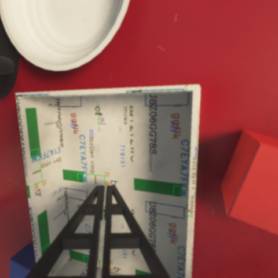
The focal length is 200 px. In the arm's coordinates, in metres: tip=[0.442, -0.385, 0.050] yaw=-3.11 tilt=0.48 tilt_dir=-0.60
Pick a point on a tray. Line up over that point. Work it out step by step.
Tray: at (120, 156)
Spot straight below the gripper: (114, 180)
Error right in the image ~ 0.005 m
Error up in the image ~ 0.019 m
Image right, in the arm's axes = (cos(yaw), sin(yaw)) = (cos(-3.11), sin(-3.11)) = (-1.000, -0.032)
Image up, in the arm's axes = (-sin(yaw), cos(yaw)) = (0.032, -1.000)
Move = error right * image right + error up * image up = 0.005 * (-1.000, -0.032) + 0.019 * (0.032, -1.000) = (-0.004, -0.019) m
Target = tip + move = (0.442, -0.385) + (-0.004, -0.019) = (0.438, -0.404) m
Distance to move = sqrt((-0.004)**2 + (-0.019)**2) = 0.019 m
Lined up already (within 0.02 m)? 0.019 < 0.02, so yes
